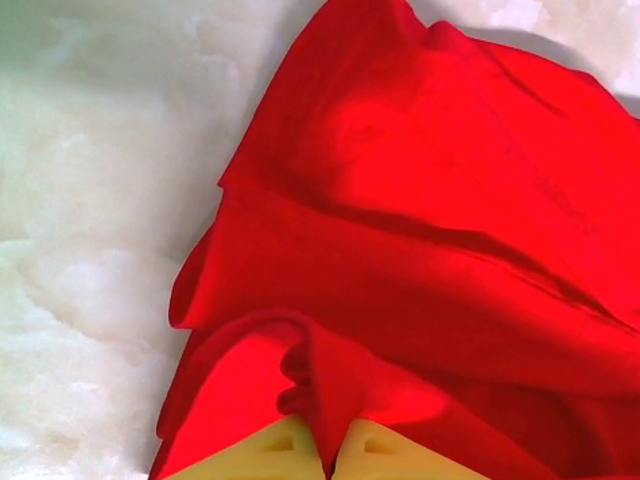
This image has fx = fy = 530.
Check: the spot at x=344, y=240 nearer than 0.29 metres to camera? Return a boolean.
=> true
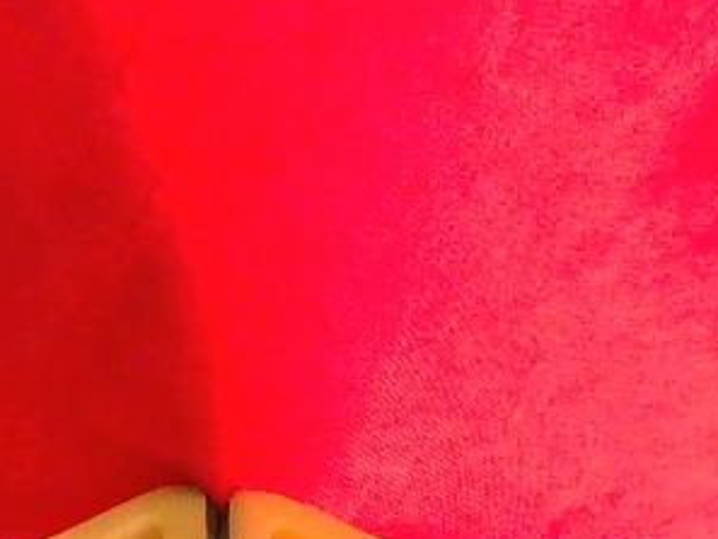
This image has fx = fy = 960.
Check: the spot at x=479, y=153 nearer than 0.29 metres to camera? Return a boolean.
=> true
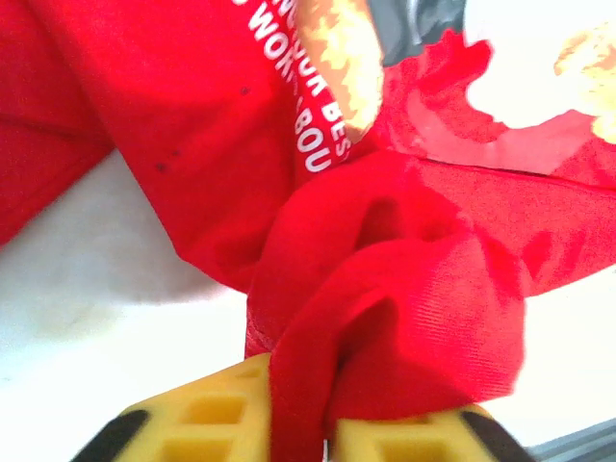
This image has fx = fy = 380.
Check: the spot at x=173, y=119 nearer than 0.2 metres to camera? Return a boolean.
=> true
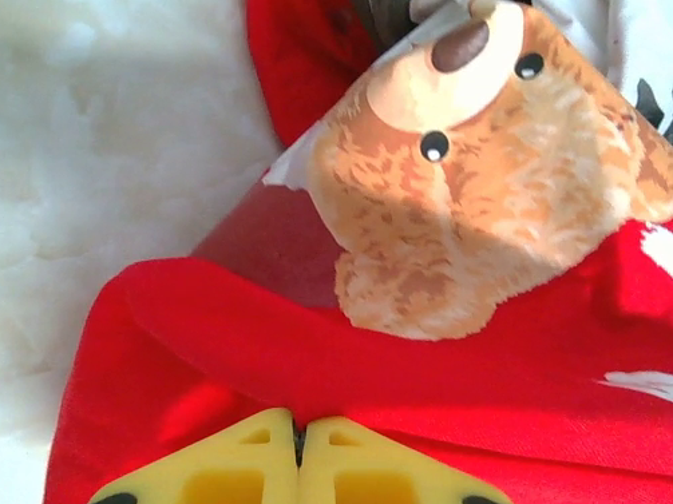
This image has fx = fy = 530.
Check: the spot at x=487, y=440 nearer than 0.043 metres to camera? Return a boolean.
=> false
